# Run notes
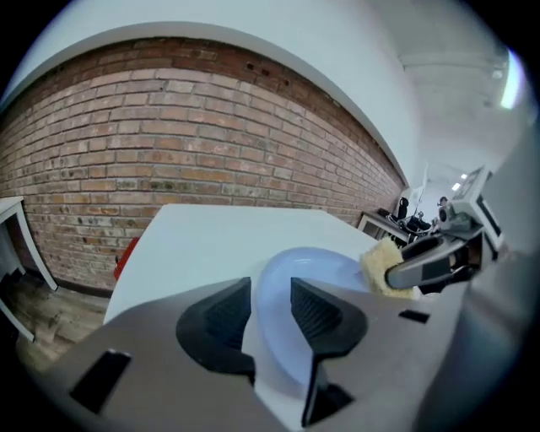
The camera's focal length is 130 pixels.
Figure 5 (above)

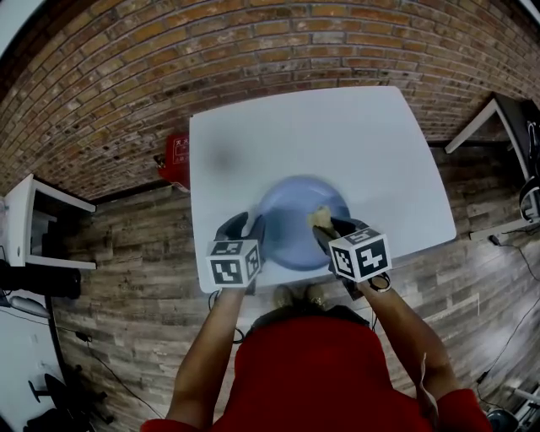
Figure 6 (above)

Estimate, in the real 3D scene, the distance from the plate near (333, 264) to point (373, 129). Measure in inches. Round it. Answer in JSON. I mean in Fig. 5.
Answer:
{"answer_in": 44}
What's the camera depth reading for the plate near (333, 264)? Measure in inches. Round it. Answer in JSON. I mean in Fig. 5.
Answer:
{"answer_in": 10}
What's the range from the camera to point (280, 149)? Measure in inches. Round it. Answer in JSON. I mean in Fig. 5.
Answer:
{"answer_in": 24}
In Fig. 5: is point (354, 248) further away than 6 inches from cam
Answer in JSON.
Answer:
{"answer": true}
